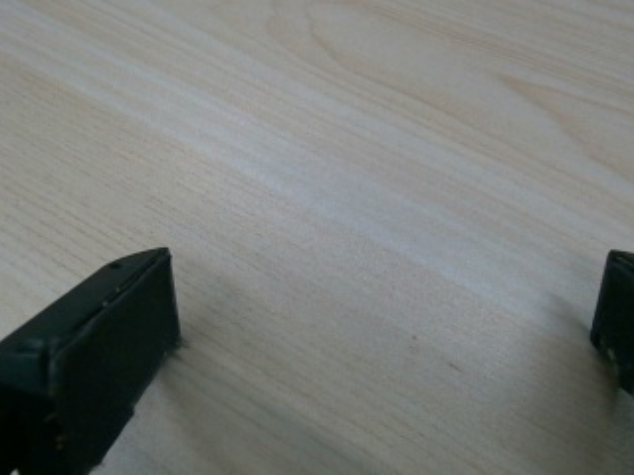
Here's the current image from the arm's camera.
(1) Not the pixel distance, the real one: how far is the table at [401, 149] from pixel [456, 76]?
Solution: That's roughly 0.034 m.
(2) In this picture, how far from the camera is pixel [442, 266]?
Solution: It's about 0.104 m away.
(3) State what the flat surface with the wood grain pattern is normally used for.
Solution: It is normally used for putting things on or working at.
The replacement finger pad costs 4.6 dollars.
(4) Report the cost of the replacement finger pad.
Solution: 4.6 dollars
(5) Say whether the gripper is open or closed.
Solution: The gripper is open, with a wide gap between its two fingers.
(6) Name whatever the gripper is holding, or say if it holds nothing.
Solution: The gripper is holding nothing.
